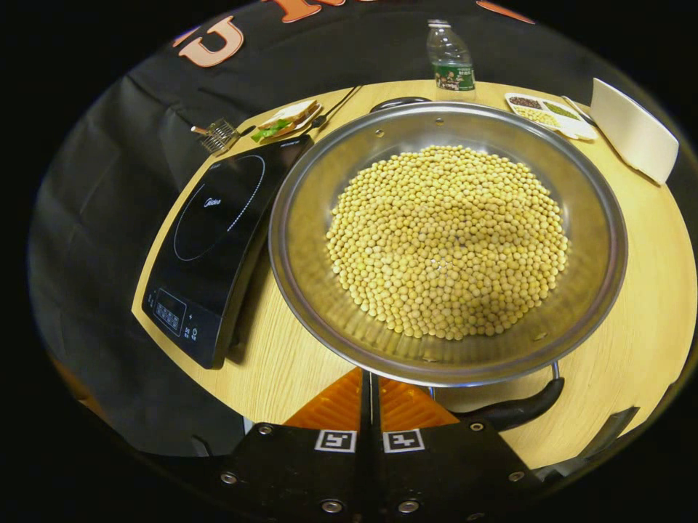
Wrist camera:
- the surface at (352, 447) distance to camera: 53 millimeters
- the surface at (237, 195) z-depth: 294 millimeters
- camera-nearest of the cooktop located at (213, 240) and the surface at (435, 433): the surface at (435, 433)
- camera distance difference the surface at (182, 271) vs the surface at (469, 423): 215 millimeters
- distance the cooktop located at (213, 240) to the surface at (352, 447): 295 millimeters
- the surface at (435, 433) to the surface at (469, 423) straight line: 14 millimeters
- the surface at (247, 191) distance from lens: 288 millimeters
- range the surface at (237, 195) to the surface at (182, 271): 140 millimeters
